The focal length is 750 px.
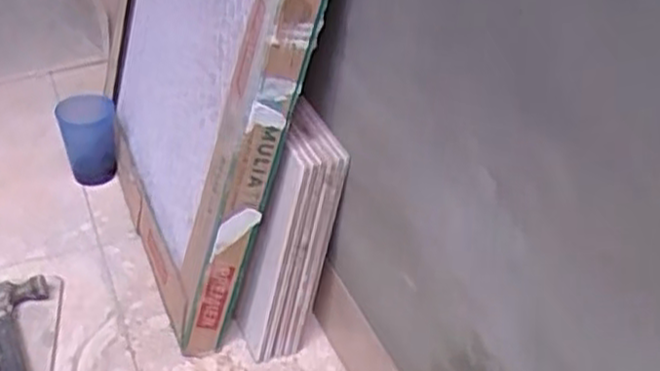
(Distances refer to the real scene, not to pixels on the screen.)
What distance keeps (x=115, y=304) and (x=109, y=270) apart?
60mm

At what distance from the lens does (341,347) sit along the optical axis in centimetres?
82.1

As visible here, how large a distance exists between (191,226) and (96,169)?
0.27m

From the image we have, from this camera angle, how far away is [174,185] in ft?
2.75

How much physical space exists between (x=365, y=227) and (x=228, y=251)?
0.14m

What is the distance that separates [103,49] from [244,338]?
2.176ft

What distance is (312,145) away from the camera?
26.21 inches

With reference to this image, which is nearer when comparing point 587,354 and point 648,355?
point 648,355

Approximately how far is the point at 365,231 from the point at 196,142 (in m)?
0.22

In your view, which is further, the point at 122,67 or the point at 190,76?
the point at 122,67

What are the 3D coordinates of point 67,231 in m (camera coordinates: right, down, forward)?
(-0.323, 0.057, 0.935)

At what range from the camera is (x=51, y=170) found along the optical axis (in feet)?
3.42

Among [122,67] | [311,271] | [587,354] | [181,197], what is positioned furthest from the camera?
[122,67]

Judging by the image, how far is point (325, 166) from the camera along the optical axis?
2.136ft

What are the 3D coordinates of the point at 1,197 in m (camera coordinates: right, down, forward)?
(-0.431, 0.016, 0.998)

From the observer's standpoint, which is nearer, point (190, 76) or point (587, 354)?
point (587, 354)

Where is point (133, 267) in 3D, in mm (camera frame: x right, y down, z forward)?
(-230, 96, 884)

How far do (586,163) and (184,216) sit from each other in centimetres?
51.9

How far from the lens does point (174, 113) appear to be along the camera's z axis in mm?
842

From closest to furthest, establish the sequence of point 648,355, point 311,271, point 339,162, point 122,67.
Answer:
point 648,355 < point 339,162 < point 311,271 < point 122,67

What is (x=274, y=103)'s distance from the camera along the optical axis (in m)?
0.64

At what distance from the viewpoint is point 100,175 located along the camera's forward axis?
3.245 feet

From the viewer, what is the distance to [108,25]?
4.192 feet
